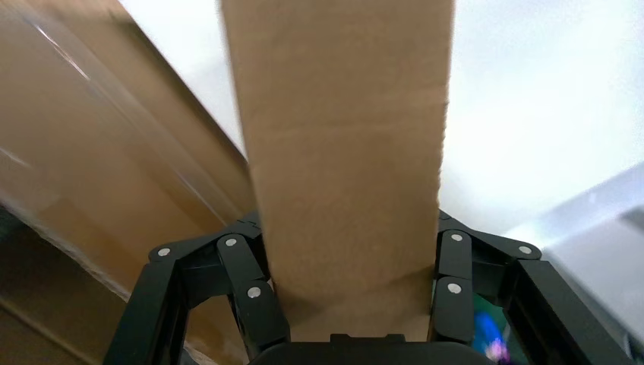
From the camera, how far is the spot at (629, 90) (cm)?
30.9 centimetres.

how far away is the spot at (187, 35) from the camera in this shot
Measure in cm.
26.4 centimetres.

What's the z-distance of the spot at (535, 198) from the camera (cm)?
35.8 centimetres.

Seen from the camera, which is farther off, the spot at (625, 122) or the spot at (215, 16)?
The spot at (625, 122).

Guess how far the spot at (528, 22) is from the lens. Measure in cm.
27.7 centimetres.

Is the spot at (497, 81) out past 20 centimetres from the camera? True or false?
True.

